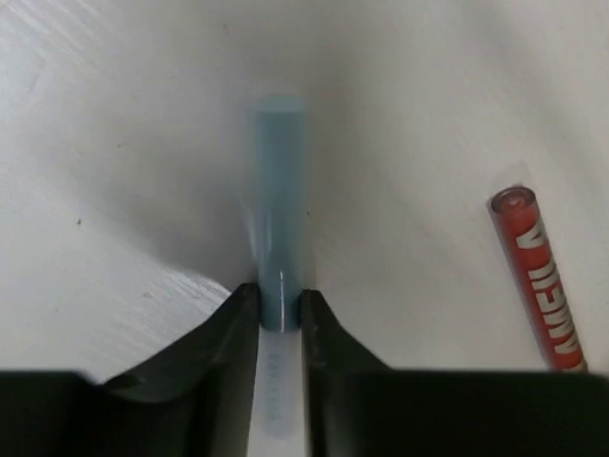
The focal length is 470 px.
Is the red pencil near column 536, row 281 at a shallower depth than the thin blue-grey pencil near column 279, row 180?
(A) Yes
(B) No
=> (B)
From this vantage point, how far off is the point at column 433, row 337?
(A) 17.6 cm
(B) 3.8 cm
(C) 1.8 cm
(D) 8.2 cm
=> (A)
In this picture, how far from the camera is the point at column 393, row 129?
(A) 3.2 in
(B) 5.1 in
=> (B)
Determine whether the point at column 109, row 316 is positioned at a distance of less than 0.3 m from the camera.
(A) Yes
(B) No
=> (A)
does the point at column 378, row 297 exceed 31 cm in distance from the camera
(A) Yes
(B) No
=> (B)
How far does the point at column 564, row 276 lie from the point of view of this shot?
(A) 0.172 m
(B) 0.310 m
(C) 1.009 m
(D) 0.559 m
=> (A)
